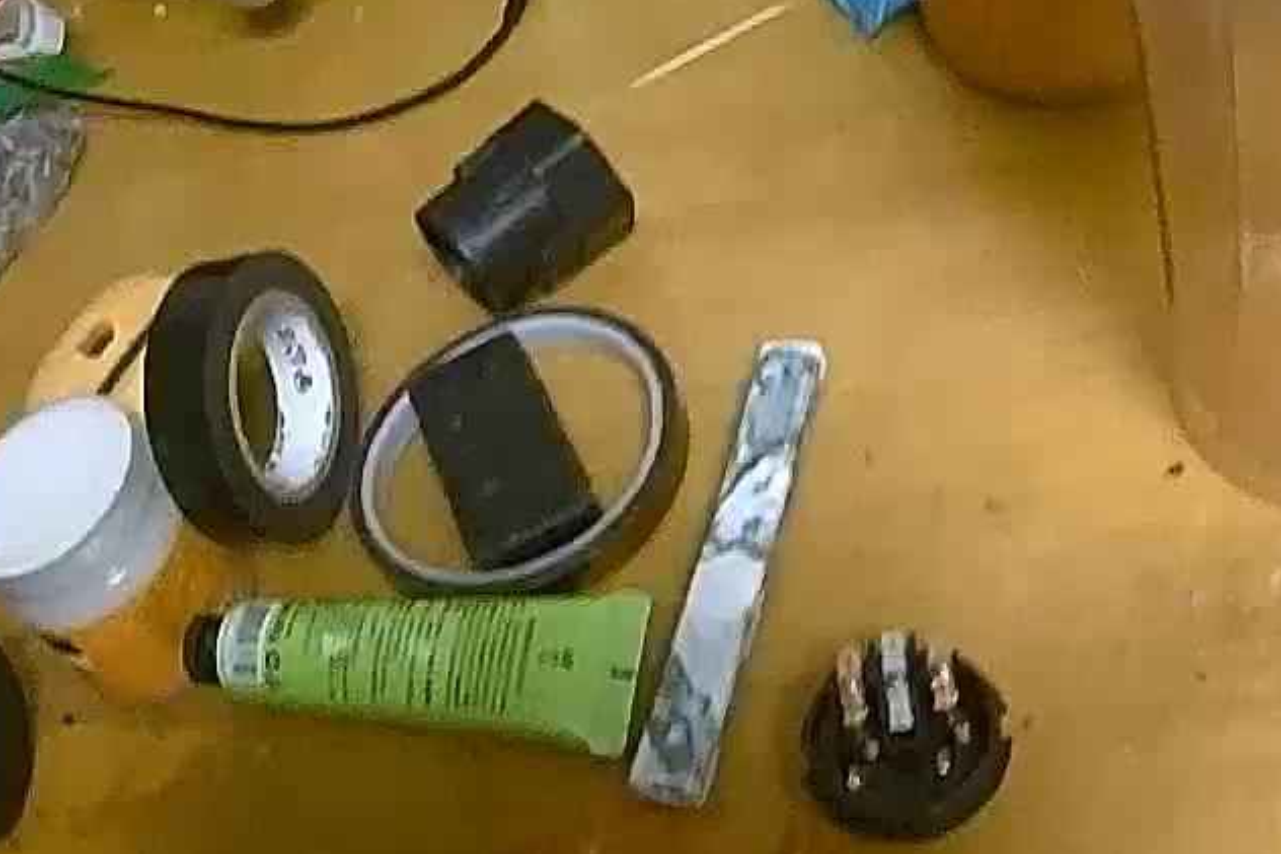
### In pixel coordinates, is x of the black adapter minus x of the black tape roll negative or positive?
[1] negative
[2] positive
2

### Want the green tube closer to the image centre? Push it from which side, left or right?
[1] left
[2] right
1

### Along the image's horizontal, which way should someone push the black adapter to move it toward the black round plug, left or right?
[1] left
[2] right
2

### Would moving the gripper leftward in the image take it from the green tube toward the black tape roll?
[1] yes
[2] no
1

### For someone facing the lens head-on, which arm, right or left, could reach the white-lidded jar without crossing their body?
[1] right
[2] left
1

### Measuring in pixels up from the bottom edge of the photo, is the black round plug at a greater height than the black tape roll?
[1] yes
[2] no
2

